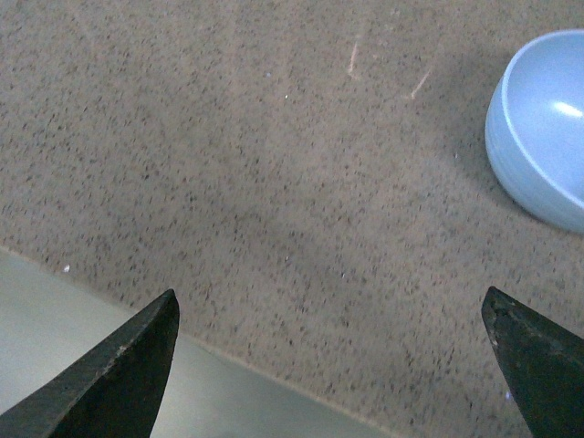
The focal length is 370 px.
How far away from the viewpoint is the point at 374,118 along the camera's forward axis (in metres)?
0.259

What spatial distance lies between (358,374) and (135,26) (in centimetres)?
28.7

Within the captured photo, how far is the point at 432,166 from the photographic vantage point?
0.813ft

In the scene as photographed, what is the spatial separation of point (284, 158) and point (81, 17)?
192 millimetres

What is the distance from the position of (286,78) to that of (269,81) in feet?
0.041

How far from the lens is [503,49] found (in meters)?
0.294

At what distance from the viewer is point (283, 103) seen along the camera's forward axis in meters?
0.256

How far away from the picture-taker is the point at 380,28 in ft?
0.956

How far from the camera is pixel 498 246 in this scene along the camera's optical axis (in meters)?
0.230

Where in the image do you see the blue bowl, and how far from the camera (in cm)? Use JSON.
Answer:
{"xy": [543, 128], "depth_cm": 26.4}

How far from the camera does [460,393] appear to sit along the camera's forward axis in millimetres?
198

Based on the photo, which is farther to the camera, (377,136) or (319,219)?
(377,136)

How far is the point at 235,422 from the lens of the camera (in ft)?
0.611

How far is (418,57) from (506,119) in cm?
11.4

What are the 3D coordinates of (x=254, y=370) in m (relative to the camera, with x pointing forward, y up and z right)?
(0.194, -0.078, -0.020)

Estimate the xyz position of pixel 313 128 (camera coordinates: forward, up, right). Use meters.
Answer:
(0.251, 0.066, 0.015)

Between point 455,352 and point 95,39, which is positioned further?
point 95,39

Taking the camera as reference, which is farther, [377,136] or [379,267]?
[377,136]
